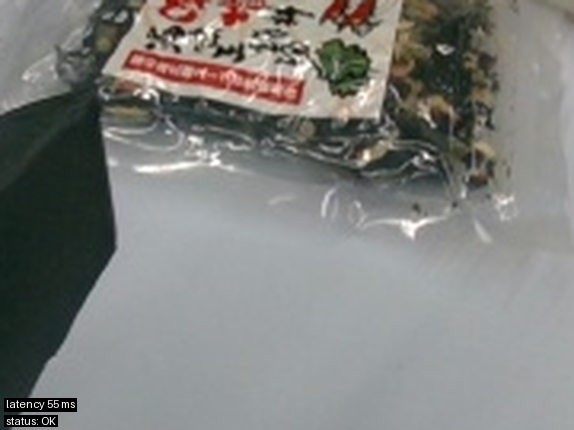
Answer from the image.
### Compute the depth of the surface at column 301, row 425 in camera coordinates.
22.4 centimeters

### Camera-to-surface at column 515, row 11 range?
34.9 centimeters

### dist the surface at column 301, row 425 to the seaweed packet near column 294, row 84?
14.2 centimeters

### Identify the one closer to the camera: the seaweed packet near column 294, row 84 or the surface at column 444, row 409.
The surface at column 444, row 409

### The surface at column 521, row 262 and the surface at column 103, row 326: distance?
15.7 centimeters

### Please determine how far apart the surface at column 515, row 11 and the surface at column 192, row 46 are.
16.9 centimeters

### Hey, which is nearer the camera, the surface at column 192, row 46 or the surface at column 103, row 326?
The surface at column 103, row 326

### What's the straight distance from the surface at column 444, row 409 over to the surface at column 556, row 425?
3.8 centimeters

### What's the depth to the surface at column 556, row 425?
22.7 centimeters

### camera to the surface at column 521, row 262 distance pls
26.9 centimeters

